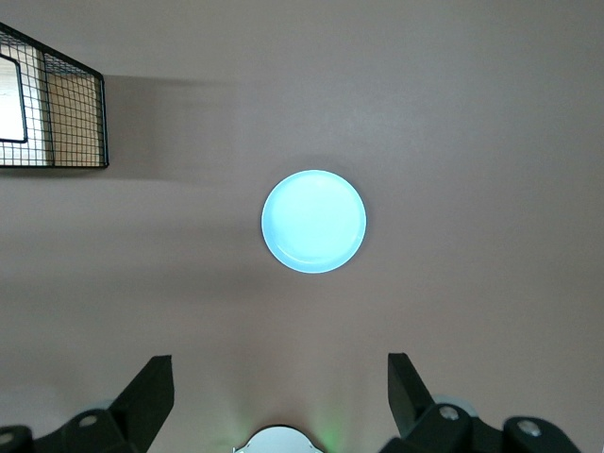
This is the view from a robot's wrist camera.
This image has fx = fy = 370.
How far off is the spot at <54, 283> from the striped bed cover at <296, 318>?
No striped bed cover in this image
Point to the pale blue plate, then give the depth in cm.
<312, 220>, 65.9 cm
